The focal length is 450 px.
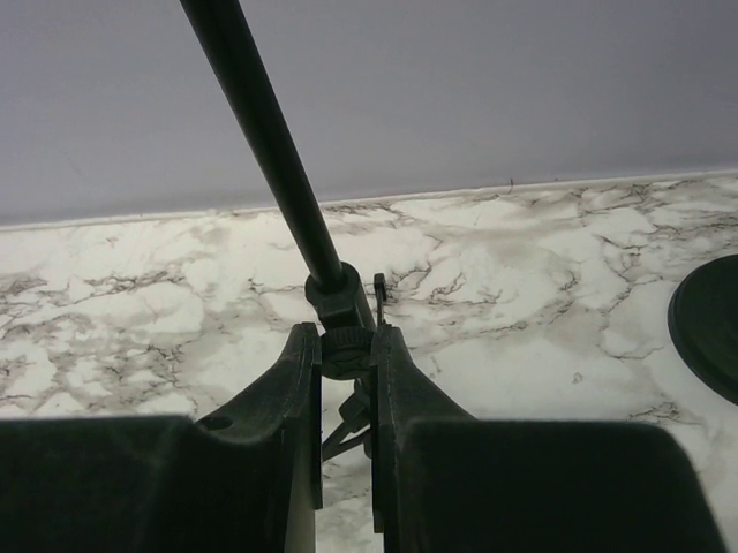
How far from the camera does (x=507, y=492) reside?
0.099ft

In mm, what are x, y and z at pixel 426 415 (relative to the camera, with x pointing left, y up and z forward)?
(-9, -23, 78)

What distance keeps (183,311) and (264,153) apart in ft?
0.977

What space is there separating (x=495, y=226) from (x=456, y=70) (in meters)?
0.120

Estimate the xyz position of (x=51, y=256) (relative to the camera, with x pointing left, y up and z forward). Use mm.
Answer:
(314, 22, 438)

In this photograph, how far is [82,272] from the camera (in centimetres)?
41.5

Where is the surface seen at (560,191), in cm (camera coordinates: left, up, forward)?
(-15.5, 7.2, 37.1)

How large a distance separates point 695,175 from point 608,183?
0.066m

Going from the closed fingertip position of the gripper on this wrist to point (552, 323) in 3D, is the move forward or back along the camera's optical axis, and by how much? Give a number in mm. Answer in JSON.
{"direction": "forward", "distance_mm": 152}

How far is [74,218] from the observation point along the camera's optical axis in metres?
0.472

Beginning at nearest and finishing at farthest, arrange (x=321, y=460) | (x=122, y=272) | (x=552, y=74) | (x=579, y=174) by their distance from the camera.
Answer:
1. (x=321, y=460)
2. (x=552, y=74)
3. (x=579, y=174)
4. (x=122, y=272)

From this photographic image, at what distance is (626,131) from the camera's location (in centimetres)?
34.4

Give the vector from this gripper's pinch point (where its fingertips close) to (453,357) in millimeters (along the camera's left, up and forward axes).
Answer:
(-60, -32, 151)

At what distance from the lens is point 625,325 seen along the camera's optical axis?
0.956 ft

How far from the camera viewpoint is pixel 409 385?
0.305ft

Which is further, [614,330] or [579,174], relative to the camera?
[579,174]

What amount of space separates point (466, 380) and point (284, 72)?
9.89 inches

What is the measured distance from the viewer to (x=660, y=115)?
33.2 centimetres

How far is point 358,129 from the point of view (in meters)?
0.361

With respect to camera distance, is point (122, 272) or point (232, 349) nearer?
point (232, 349)

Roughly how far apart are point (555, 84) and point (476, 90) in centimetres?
5.5

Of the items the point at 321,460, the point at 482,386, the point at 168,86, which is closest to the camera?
the point at 321,460

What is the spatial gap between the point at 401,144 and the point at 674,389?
255 mm

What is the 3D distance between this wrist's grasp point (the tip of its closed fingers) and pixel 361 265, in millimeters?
214

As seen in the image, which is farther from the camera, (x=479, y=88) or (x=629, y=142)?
(x=629, y=142)

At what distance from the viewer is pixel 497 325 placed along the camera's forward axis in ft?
1.011

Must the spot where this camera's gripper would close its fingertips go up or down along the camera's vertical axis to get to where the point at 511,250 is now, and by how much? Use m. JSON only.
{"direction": "up", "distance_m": 0.041}
